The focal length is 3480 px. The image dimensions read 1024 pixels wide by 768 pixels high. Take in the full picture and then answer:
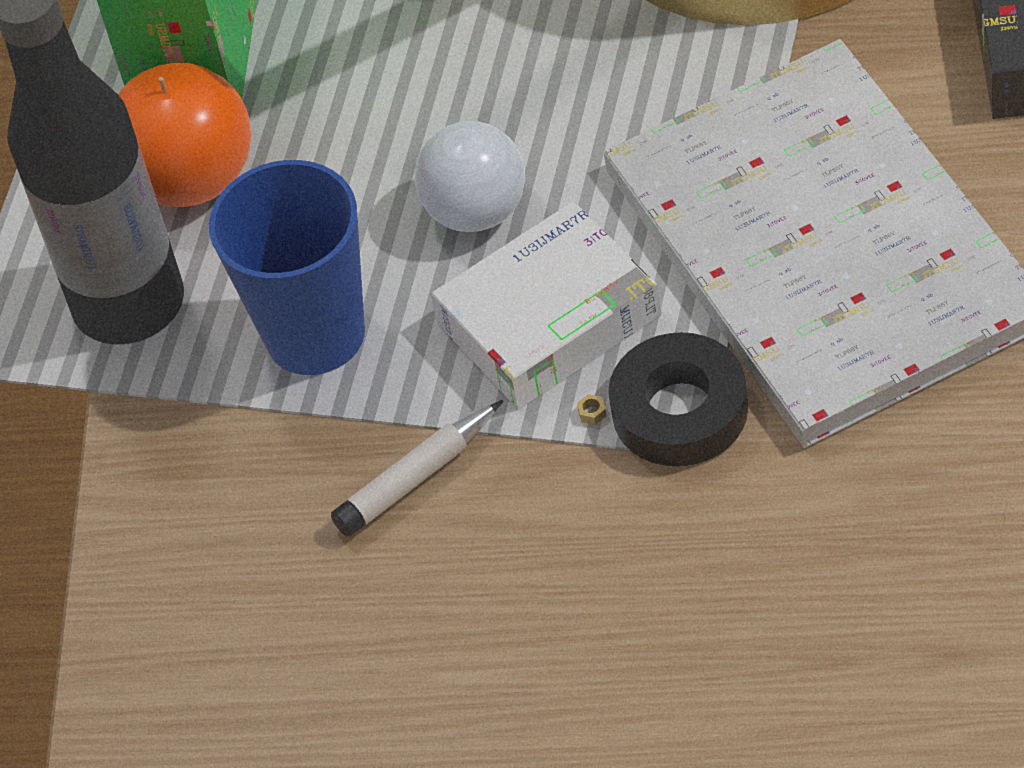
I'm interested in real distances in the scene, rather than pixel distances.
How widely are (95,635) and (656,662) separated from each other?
10.77 inches

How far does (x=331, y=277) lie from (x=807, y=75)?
0.29 m

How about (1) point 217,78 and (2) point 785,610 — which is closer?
(2) point 785,610

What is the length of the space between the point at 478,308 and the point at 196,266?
165 millimetres

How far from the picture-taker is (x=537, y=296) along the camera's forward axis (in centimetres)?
173.6

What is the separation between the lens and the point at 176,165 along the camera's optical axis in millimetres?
1783

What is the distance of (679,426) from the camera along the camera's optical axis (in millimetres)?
1689

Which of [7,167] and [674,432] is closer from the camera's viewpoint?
[674,432]

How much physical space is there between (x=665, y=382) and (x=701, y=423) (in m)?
0.04

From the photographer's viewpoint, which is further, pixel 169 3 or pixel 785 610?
pixel 169 3

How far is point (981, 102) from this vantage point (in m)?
1.81

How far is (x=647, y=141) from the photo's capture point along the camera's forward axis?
1.80m

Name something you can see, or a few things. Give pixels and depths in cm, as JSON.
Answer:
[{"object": "bottle", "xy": [87, 183], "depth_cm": 168.1}]

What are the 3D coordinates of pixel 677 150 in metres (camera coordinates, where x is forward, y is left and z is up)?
(1.795, -0.085, 0.120)

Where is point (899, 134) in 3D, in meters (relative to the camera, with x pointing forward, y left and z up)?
(1.783, -0.198, 0.128)

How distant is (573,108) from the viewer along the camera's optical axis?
1840mm

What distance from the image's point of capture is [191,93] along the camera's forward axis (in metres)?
1.79

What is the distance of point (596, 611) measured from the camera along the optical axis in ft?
5.44
